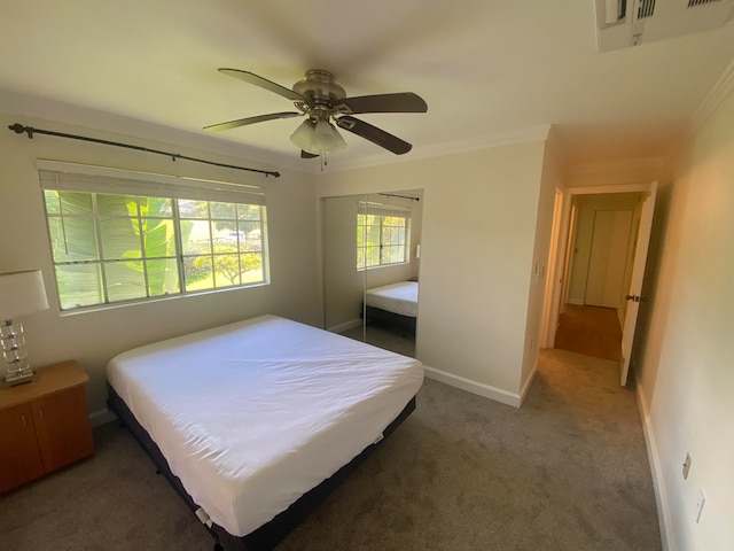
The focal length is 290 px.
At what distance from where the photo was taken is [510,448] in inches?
84.7

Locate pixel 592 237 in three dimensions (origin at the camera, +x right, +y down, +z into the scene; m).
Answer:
(4.59, -0.78, 6.00)

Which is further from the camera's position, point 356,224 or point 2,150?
point 356,224

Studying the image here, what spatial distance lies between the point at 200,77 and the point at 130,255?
1661 mm

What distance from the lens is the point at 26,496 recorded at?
1733 mm

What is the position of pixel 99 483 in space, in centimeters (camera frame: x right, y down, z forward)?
(-166, 129, 183)

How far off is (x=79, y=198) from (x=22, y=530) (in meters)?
2.07

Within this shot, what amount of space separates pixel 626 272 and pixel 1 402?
7959 millimetres

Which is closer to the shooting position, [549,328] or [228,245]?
[228,245]

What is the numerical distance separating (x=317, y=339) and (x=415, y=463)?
123cm

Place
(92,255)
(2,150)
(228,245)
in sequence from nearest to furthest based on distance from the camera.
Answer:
(2,150)
(92,255)
(228,245)

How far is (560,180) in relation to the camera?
315 cm

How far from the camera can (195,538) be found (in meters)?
1.50

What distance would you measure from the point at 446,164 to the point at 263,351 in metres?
2.34

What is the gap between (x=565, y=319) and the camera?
205 inches

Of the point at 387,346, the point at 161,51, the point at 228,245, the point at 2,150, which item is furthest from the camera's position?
the point at 387,346

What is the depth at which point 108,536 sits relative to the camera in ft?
4.97

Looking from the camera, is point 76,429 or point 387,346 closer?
point 76,429

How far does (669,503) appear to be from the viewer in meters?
1.58

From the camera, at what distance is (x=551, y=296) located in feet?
12.2

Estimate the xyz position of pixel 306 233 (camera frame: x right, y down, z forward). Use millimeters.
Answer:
(-791, -550, 3877)

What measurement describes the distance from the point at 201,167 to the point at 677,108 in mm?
3669

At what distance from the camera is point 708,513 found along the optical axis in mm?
1148
